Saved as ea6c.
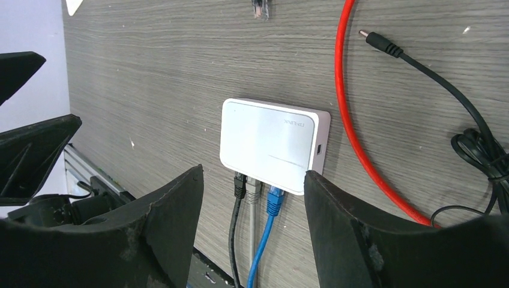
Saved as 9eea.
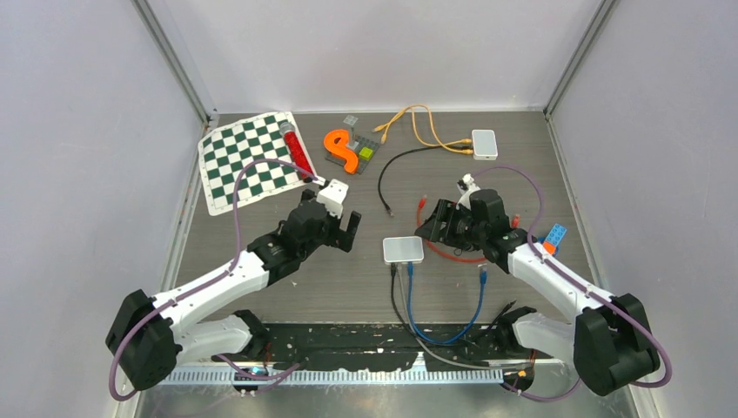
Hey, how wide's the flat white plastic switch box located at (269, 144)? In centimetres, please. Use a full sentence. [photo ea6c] The breadth of the flat white plastic switch box located at (269, 144) is about 7.2 cm.
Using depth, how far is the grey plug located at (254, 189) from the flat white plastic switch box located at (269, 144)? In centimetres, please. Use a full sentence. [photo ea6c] Taking depth into account, the grey plug located at (254, 189) and the flat white plastic switch box located at (269, 144) are 5.5 cm apart.
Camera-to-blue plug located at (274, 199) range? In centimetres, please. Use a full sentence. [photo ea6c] The blue plug located at (274, 199) sits 23.9 cm from the camera.
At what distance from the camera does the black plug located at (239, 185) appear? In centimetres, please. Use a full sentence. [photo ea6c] The black plug located at (239, 185) lies at roughly 26.7 cm from the camera.
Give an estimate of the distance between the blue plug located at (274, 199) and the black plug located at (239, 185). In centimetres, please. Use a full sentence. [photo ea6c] In the real scene, the blue plug located at (274, 199) and the black plug located at (239, 185) are separated by 4.5 cm, point to point.
